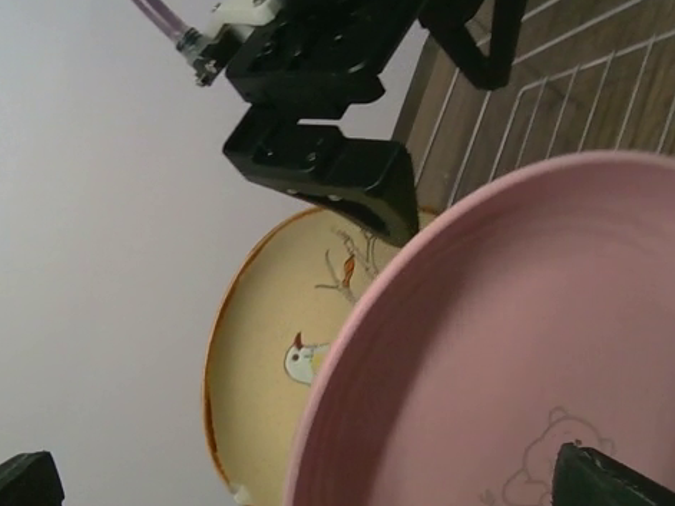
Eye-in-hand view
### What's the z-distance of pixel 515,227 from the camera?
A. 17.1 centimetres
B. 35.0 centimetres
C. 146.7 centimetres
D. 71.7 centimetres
A

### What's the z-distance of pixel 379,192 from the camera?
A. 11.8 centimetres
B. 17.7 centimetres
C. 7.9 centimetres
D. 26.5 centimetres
B

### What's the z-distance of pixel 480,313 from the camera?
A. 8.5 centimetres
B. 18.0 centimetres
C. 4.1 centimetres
B

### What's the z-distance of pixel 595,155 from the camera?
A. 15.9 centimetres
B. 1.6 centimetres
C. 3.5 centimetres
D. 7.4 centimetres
A

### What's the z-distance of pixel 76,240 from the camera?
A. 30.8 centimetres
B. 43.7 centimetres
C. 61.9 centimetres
C

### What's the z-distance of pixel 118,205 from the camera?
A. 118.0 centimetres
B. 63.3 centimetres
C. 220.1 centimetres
B

